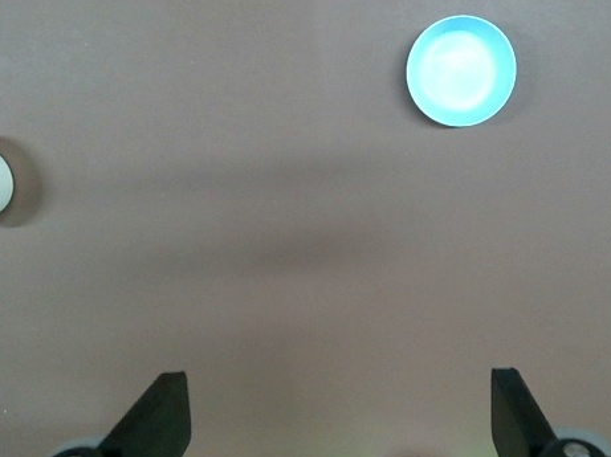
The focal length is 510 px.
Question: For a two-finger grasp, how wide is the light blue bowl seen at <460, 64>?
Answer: approx. 12.3cm

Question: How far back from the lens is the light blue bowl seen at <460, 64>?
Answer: approx. 60.1cm

